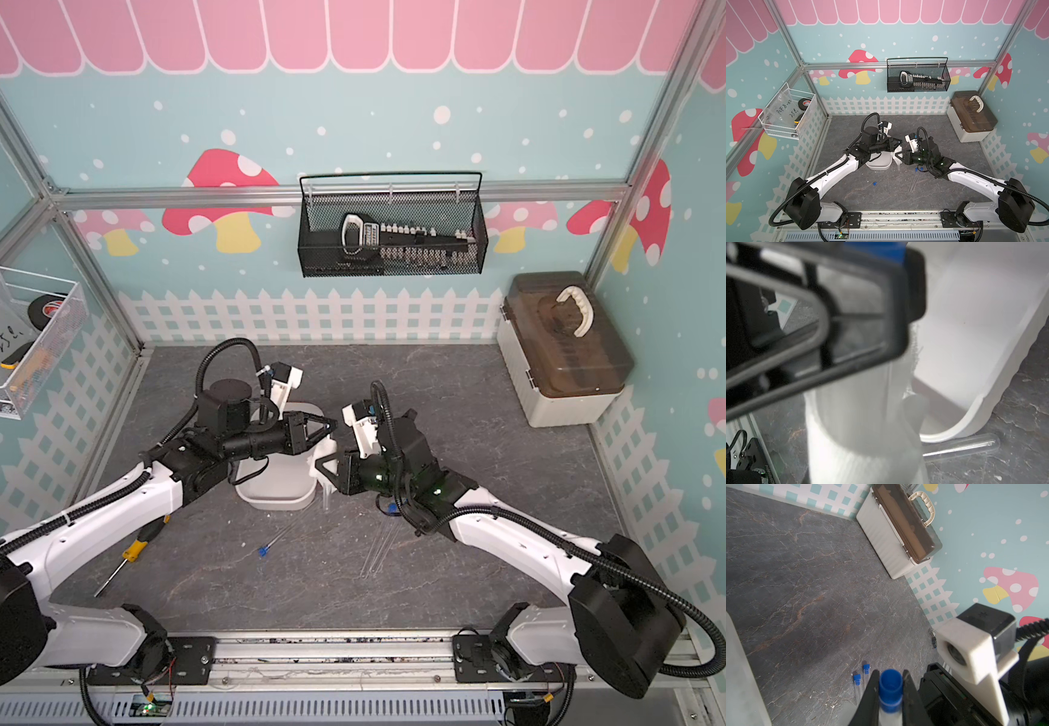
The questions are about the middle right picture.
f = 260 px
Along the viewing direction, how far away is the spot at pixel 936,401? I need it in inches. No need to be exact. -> 12 in, roughly.
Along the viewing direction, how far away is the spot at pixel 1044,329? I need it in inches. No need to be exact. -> 11 in, roughly.
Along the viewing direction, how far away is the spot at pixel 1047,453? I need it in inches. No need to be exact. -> 10 in, roughly.
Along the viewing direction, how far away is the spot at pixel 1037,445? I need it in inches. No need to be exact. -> 10 in, roughly.
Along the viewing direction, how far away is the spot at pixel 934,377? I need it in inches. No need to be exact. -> 13 in, roughly.
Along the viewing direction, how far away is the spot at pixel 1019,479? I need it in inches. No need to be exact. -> 10 in, roughly.
